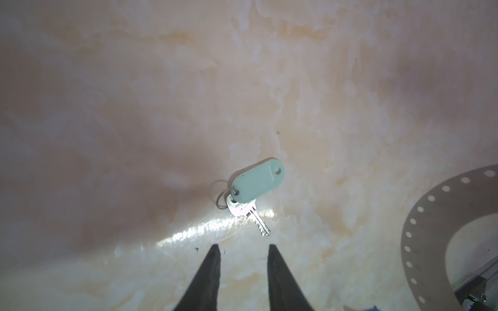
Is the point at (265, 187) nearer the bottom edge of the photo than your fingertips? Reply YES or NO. NO.
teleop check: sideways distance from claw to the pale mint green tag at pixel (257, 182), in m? 0.011 metres right.
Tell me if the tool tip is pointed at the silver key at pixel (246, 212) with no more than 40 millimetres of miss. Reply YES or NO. YES.
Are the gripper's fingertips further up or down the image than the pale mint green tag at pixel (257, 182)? Down.
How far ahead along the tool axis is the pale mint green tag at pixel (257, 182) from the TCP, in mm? 53 millimetres.
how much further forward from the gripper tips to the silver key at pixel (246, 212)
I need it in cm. 4.4 centimetres.
